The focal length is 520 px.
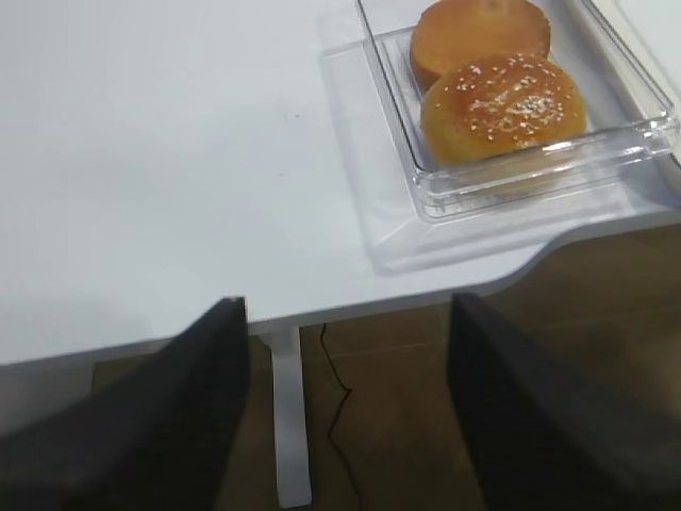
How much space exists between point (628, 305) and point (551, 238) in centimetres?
94.1

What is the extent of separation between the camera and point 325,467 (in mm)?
1010

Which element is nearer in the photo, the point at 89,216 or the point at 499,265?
the point at 499,265

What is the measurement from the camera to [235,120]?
37.5cm

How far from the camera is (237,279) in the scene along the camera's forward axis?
304 mm

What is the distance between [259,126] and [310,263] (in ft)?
0.397

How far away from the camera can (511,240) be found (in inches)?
11.57

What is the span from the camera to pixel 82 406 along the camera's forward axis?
74mm

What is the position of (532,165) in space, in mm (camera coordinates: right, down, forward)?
(96, -33, 263)

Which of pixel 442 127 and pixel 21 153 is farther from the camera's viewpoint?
pixel 21 153

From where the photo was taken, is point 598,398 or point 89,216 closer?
point 598,398

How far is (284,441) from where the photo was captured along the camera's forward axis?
1.032 meters

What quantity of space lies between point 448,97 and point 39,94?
32.9 cm

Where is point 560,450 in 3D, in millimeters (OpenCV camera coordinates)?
(26, 27, 64)

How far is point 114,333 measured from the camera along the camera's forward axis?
0.973 ft

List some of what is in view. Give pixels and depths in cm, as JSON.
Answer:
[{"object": "white table leg", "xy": [291, 415], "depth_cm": 105.4}]

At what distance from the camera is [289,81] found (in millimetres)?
390

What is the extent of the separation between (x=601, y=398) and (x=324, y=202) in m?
0.259
